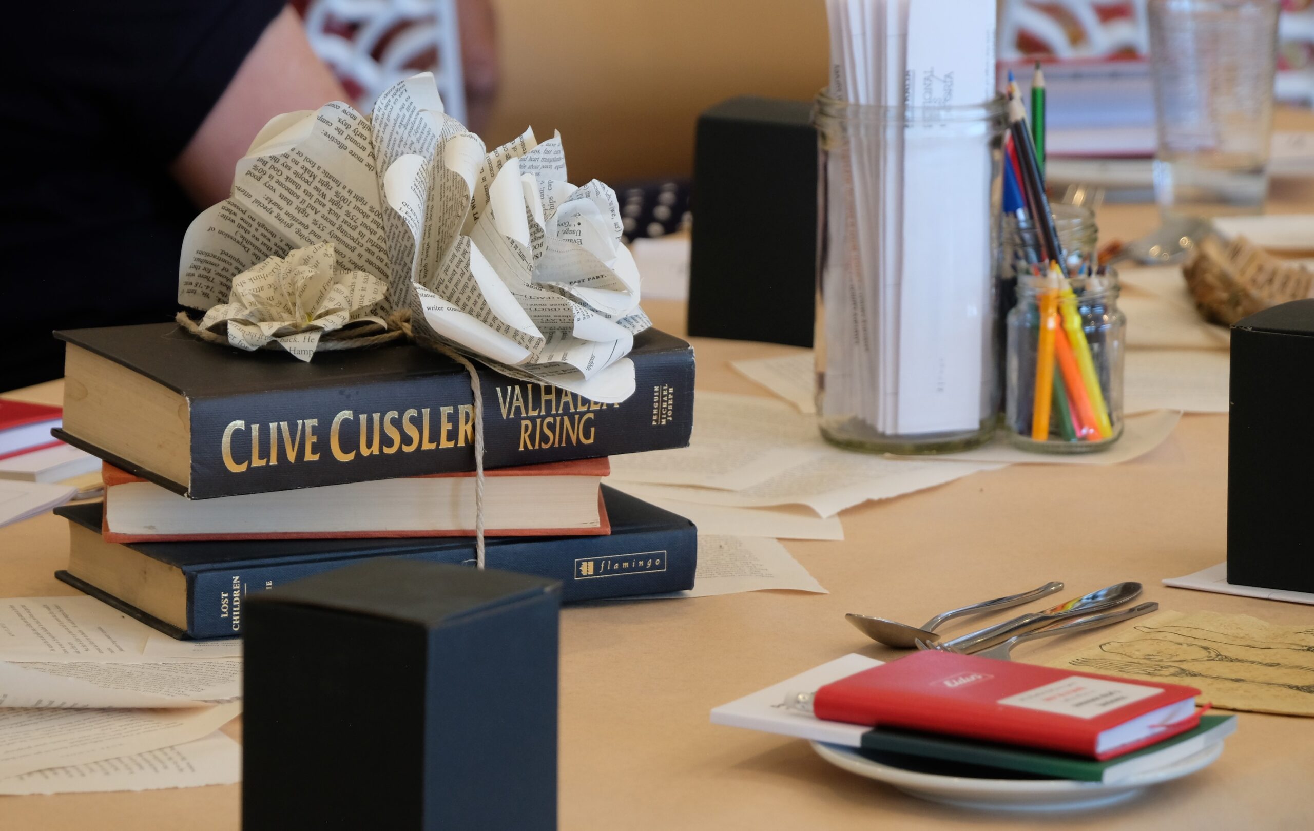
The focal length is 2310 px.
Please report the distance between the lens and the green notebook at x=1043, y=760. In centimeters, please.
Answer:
88.1 cm.
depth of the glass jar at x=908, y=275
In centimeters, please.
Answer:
138.6 cm.
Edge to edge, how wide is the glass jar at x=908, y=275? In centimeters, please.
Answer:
10.5 cm.
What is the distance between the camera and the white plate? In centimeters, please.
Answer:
88.2 cm.
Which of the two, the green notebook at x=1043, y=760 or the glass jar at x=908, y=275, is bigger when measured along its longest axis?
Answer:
The glass jar.
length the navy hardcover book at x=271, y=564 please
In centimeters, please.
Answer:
30.8 cm.
